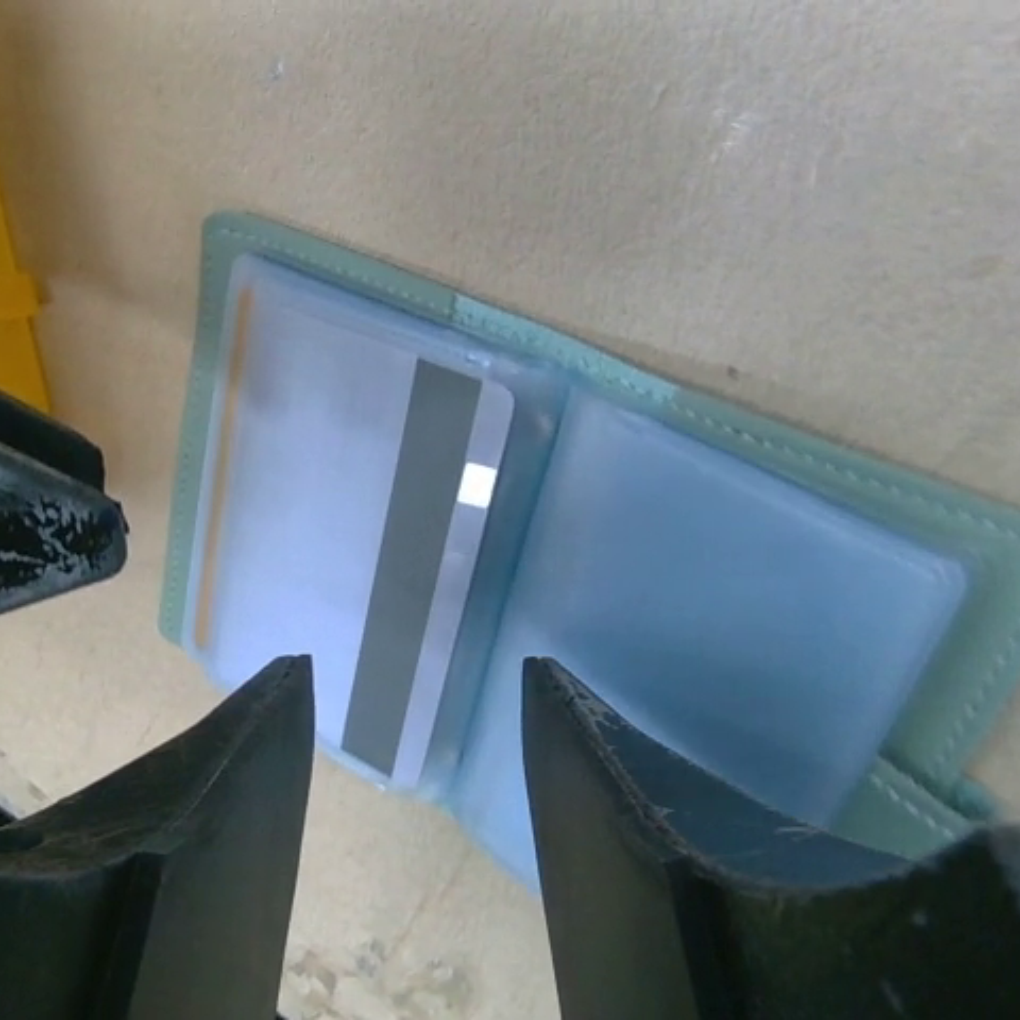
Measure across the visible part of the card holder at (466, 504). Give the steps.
Actual span: about 16.5 cm
Opposite edges: (180, 463), (962, 768)
Span in pixels = sqrt((962 - 180)^2 + (768 - 463)^2) = 839 px
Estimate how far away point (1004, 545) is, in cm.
12.7
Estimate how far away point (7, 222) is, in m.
0.23
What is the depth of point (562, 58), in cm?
14.2
